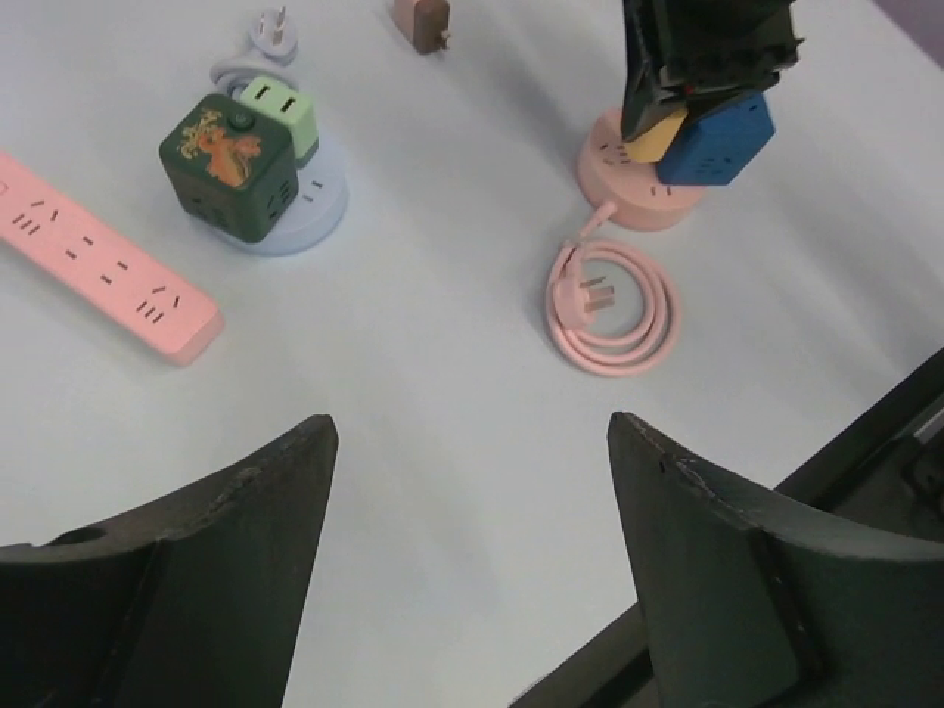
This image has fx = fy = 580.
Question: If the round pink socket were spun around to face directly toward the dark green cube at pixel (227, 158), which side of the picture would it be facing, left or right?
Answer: left

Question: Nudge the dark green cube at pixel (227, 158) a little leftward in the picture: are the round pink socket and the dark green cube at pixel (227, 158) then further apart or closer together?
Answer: further apart

